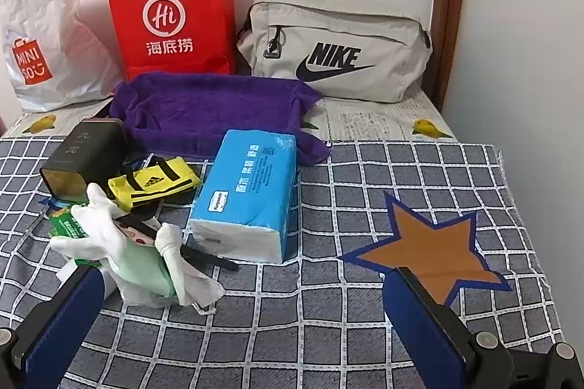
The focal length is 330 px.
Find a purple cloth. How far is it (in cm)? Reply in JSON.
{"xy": [182, 115], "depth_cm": 55.6}
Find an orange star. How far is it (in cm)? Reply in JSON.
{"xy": [442, 257], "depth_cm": 30.4}
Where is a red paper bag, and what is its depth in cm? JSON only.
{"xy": [170, 4], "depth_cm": 54.1}
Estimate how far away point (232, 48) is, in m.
0.636
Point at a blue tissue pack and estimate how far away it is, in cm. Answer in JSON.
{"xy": [238, 218], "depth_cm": 30.2}
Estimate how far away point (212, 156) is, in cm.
45.8
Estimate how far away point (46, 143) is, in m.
0.500
